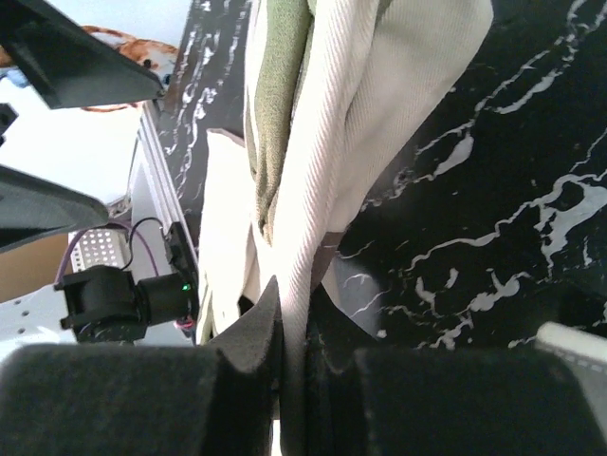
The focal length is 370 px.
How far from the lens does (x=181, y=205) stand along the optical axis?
51.8cm

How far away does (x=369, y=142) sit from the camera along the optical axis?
0.096m

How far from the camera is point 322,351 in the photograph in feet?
0.234

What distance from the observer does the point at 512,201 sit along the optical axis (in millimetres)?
170

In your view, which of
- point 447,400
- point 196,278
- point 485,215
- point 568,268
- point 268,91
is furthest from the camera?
point 196,278

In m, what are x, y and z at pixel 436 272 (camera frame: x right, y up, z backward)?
(0.074, -0.022, -0.207)

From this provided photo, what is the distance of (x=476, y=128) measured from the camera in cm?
17.9

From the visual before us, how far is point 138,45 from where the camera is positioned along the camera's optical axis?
1.669ft

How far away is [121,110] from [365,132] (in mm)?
614

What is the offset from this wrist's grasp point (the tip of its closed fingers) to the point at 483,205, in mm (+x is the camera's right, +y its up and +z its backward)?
(90, 33, -32)

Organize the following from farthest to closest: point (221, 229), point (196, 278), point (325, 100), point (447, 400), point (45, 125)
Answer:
point (45, 125) > point (196, 278) > point (221, 229) > point (325, 100) > point (447, 400)

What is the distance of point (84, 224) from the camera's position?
0.152 metres

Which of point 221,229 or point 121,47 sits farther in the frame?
point 121,47

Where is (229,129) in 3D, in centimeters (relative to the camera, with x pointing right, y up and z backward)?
(-7.6, 10.5, -38.0)

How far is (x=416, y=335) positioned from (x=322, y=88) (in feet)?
0.603

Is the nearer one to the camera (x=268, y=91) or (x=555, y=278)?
(x=268, y=91)

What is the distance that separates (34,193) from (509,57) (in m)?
0.204

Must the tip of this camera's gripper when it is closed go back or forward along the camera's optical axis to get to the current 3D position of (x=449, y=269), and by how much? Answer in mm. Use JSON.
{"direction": "forward", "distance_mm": 51}

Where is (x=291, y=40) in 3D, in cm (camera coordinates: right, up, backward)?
(-0.3, 4.7, -9.2)

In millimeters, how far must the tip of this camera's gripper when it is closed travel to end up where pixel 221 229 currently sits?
254

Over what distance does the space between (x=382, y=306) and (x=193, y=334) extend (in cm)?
37.0

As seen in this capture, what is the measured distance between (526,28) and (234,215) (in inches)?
10.76

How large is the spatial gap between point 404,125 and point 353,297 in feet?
0.580

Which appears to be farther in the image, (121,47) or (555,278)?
(121,47)

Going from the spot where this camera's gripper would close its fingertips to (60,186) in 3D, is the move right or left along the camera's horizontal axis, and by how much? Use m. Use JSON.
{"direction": "left", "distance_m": 0.093}

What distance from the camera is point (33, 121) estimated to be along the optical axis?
54.5 cm

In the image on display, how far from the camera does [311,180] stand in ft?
0.264
